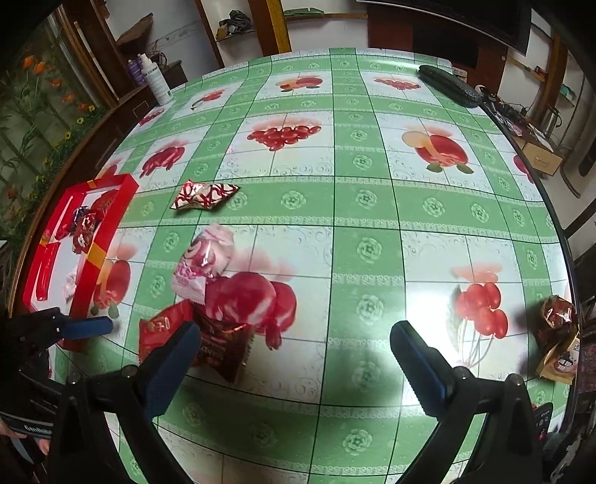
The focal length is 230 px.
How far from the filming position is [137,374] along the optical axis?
6.2 cm

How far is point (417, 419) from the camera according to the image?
0.115m

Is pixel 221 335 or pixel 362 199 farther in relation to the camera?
pixel 362 199

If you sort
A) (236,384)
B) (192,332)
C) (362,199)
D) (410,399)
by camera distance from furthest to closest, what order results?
(362,199) > (236,384) > (410,399) > (192,332)

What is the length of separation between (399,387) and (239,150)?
0.969 ft

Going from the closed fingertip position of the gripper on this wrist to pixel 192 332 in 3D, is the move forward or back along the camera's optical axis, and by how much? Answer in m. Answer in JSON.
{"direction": "back", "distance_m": 0.031}

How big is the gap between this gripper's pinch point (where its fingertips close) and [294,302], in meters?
0.040

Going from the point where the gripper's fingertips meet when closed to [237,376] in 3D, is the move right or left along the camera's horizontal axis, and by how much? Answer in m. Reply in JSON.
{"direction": "left", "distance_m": 0.042}

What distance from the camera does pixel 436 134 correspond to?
22.9 centimetres

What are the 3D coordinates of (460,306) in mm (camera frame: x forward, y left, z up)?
(144, -132, -39)

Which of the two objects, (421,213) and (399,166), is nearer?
(421,213)

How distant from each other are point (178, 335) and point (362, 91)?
0.407 metres

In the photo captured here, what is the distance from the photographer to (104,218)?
0.725 ft

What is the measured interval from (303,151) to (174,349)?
0.231 meters

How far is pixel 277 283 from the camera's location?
0.584 feet

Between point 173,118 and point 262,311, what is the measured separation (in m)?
0.441

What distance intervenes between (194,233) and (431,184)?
0.808 feet

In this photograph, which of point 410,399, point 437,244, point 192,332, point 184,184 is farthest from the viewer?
point 184,184

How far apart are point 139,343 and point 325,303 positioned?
0.166 m

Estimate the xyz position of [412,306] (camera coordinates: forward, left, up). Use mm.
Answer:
(152, -89, -37)

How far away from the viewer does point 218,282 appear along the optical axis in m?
0.186

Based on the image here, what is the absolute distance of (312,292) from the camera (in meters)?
0.170

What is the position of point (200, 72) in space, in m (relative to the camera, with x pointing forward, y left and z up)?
(1.132, 0.664, 1.318)

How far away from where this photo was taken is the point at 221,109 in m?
0.333

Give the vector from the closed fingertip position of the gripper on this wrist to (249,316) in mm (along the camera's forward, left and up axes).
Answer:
(40, 35, -9)

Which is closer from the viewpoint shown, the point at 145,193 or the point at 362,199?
the point at 362,199

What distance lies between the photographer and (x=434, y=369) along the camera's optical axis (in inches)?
2.59
